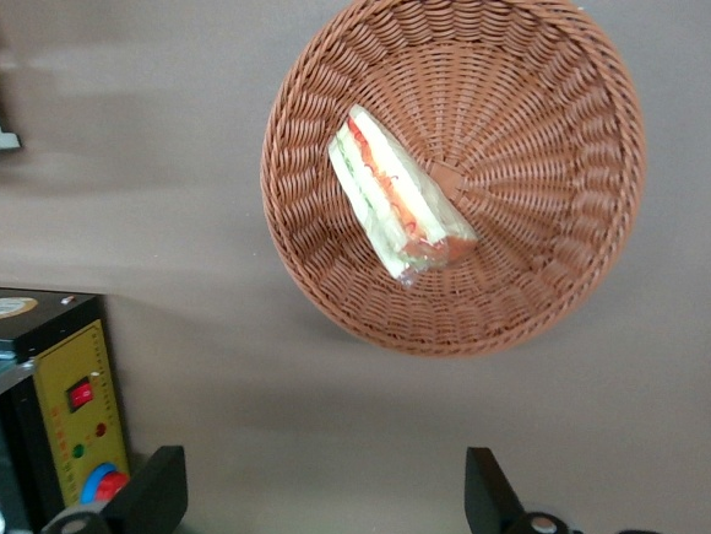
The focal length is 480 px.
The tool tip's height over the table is 304 mm.
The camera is 437 mm above the table.
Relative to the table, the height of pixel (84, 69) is 0 mm.
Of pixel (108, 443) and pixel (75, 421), pixel (108, 443) is lower.
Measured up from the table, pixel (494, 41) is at 15 mm.
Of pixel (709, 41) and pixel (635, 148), pixel (709, 41) is lower.
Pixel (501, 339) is 56 mm above the table.
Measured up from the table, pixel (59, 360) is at 81 mm.
